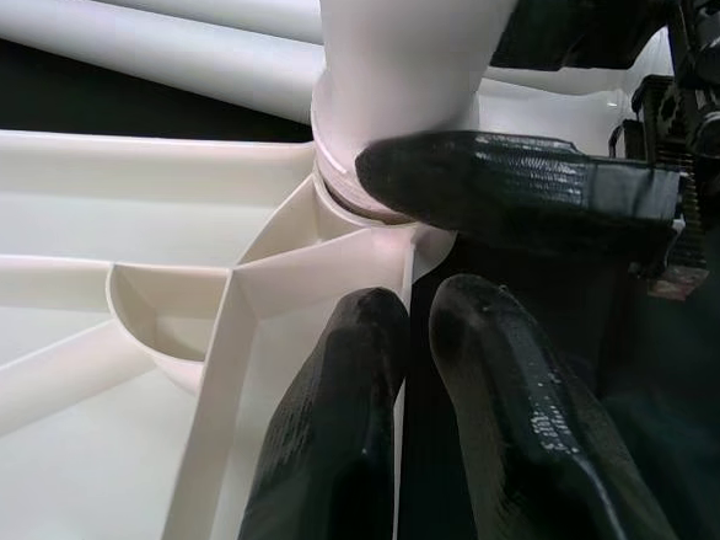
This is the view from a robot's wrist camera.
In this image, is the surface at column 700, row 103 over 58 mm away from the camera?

yes

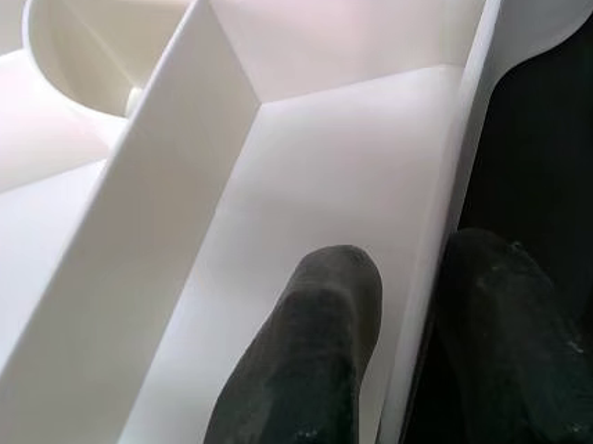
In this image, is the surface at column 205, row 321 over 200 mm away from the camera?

no

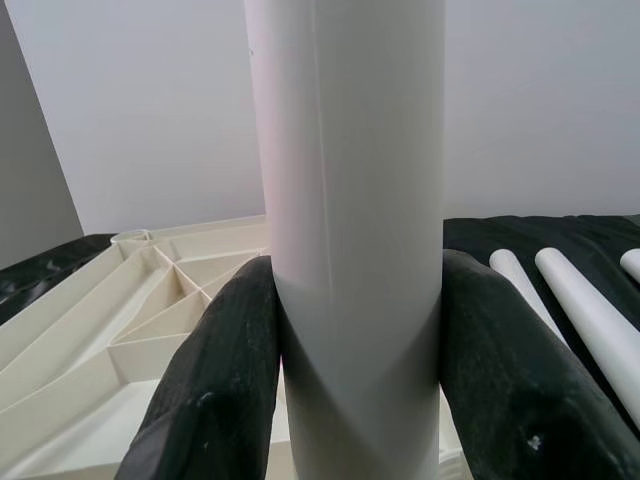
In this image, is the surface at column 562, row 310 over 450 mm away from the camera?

no

